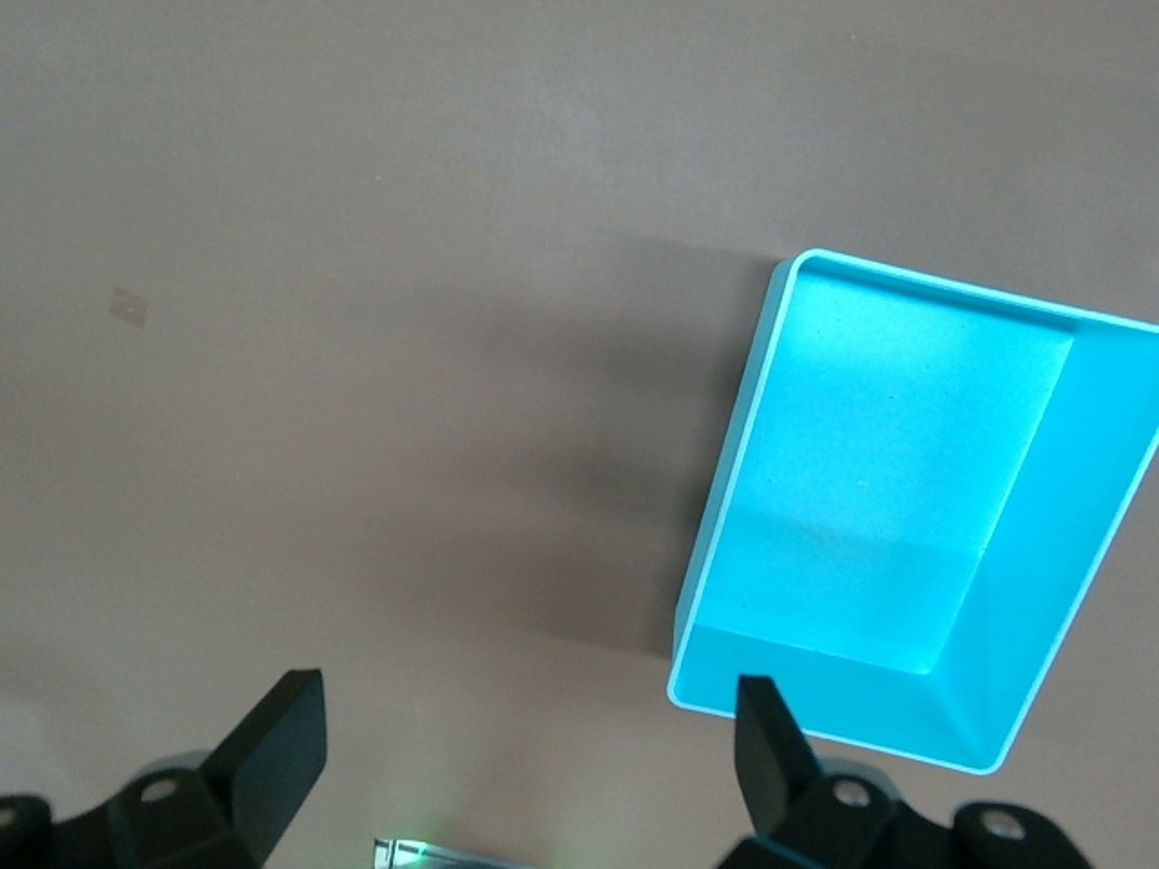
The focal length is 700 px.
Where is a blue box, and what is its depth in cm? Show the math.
Position in the image: (938, 442)
Endpoints: (866, 747), (971, 286)
Apparent size = √((971 - 866)² + (747 - 286)²) = 473 px
Actual size ≈ 32.8 cm
Distance from the camera = focal length · actual size / apparent size = 700 · 32.8 / 473 = 48.5 cm
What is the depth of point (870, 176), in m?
0.481
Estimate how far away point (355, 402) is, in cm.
55.4
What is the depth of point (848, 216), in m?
0.489
